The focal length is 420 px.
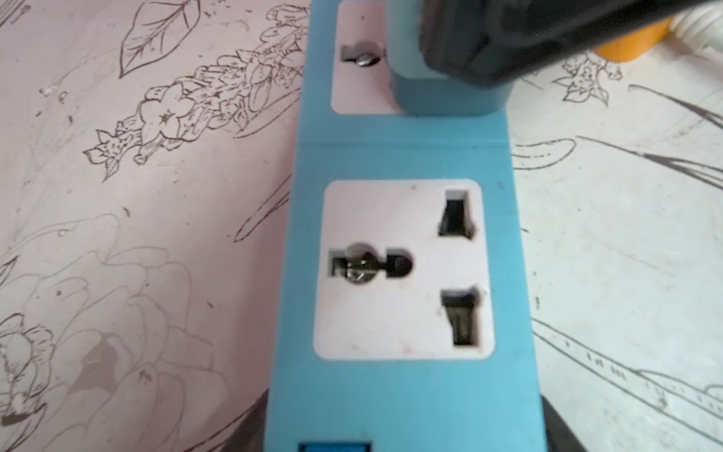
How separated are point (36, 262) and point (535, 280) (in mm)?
140

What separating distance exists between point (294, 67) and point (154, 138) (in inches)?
1.92

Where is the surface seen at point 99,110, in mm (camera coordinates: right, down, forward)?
(-86, -37, 147)

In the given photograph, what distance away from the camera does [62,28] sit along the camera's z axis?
161mm

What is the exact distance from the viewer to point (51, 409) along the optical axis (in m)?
0.120

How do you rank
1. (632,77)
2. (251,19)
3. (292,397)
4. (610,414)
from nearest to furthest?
1. (292,397)
2. (610,414)
3. (632,77)
4. (251,19)

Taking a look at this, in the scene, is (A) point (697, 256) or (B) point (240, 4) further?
(B) point (240, 4)

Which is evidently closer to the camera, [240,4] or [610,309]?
[610,309]

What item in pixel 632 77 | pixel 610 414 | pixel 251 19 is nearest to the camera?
pixel 610 414

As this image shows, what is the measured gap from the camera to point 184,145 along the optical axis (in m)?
0.138

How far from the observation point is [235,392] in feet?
0.373

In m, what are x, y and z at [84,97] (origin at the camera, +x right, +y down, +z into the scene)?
(-0.093, -0.042, 0.150)

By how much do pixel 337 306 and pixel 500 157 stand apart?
1.68 inches

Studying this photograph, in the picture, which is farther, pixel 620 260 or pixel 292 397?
pixel 620 260

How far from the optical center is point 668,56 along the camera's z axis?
0.120m

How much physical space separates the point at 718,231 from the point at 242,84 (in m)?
0.148

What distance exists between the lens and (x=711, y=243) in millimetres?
104

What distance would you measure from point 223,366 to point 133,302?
0.032m

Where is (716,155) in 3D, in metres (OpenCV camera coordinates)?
(0.103, -0.019, 0.110)

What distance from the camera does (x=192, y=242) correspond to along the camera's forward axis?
0.128 m

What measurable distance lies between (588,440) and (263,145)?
0.114 metres

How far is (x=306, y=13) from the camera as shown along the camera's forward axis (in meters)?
0.148

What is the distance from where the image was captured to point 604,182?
0.113m
